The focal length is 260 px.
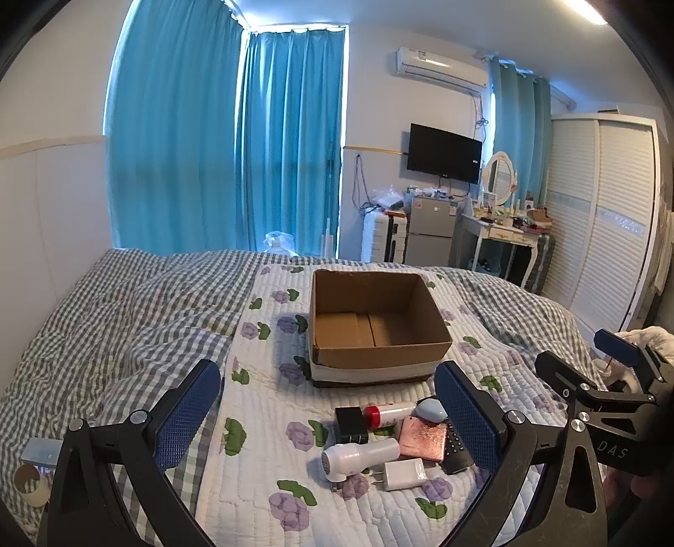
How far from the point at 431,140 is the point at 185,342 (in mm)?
2295

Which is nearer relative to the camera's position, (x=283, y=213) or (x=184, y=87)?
(x=184, y=87)

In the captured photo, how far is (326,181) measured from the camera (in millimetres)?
2199

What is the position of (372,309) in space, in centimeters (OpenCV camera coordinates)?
(9.7, 4.4, 54.5)

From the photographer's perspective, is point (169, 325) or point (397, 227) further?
point (397, 227)

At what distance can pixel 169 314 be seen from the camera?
1.424ft

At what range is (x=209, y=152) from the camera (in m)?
1.457

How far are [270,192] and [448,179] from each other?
1637 mm

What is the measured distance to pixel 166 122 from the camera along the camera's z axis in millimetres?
933

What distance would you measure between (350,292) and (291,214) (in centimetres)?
196.5

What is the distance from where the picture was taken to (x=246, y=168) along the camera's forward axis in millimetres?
2064

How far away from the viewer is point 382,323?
1.754ft

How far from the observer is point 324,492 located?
238 mm

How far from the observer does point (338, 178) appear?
2.154 m

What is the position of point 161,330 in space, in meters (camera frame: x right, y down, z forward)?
(-0.286, 0.072, 0.378)

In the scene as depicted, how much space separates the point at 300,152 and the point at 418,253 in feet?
4.366

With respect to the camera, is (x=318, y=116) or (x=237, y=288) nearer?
(x=237, y=288)

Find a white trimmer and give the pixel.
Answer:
[359, 456]

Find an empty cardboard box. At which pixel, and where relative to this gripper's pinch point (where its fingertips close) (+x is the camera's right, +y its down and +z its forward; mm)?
[379,358], offset (75, 66, 228)
